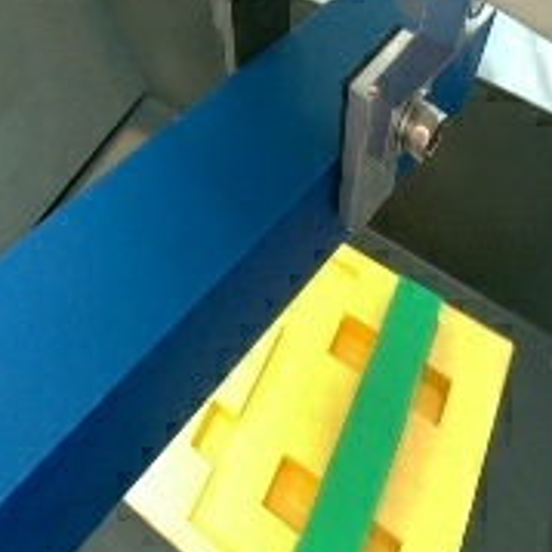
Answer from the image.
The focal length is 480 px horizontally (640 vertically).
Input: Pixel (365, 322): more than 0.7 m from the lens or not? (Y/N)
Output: N
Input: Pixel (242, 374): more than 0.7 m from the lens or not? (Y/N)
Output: N
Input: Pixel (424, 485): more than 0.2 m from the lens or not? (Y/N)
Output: Y
